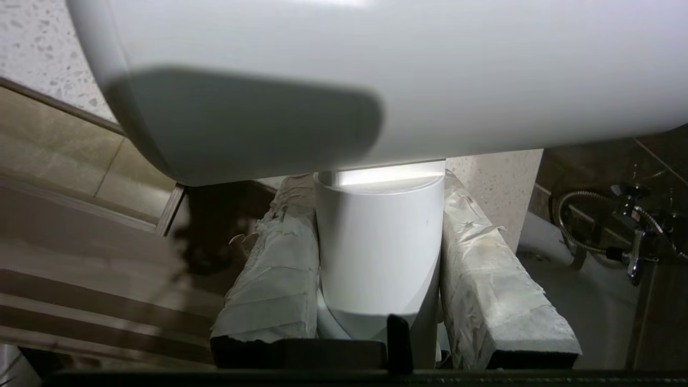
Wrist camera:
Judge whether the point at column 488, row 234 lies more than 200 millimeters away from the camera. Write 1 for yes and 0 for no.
0

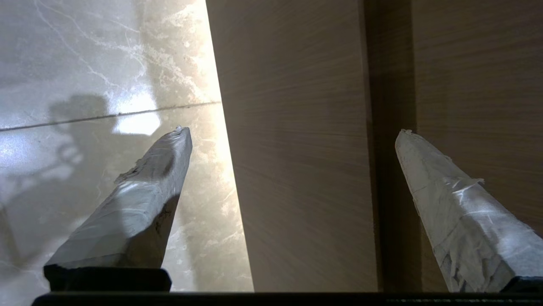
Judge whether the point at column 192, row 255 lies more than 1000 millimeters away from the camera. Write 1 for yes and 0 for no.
0

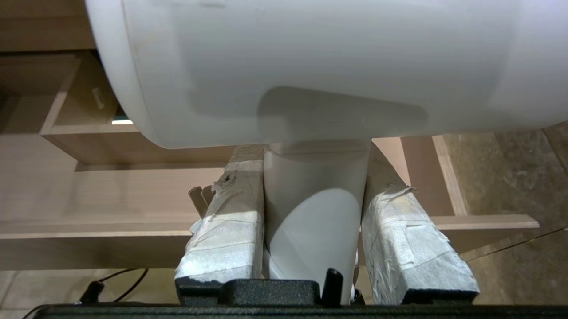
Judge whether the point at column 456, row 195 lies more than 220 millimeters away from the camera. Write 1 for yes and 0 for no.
1

